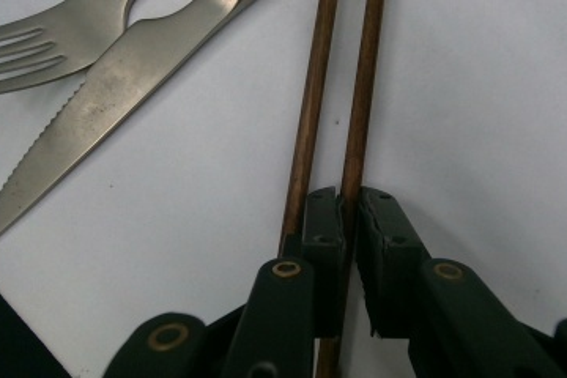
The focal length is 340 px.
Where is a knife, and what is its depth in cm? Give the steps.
Pixel: (159, 43)
Edge pixels: (81, 87), (117, 127)
Span in the image = sqrt((117 - 81)**2 + (127 - 87)**2) = 54 px
Physical span ~ 1.8 cm
Depth = focal length * physical span / span in the image = 340 * 1.8 / 54 = 11.3 cm
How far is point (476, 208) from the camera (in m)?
0.108
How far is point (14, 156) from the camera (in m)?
0.114
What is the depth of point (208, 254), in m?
0.111
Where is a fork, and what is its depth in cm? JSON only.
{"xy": [37, 49], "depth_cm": 11.2}
